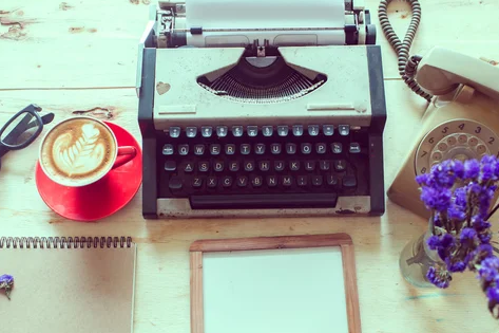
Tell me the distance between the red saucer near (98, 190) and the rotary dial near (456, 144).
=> 432 mm
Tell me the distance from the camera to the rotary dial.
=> 1109 mm
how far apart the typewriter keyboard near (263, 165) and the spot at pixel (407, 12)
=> 306 mm
